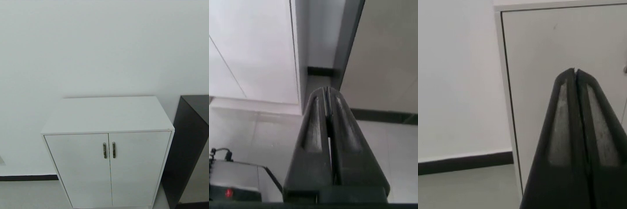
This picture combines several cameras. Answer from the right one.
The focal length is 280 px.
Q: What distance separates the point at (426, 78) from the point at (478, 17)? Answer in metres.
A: 0.285 m
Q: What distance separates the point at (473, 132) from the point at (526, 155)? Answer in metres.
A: 0.372 m
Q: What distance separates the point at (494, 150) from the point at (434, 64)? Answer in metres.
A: 0.500 m
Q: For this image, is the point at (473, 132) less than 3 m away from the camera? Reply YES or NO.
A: YES.
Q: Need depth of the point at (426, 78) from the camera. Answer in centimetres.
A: Its depth is about 96.3 cm.
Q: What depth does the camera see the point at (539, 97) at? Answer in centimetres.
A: Estimated at 69.6 cm.
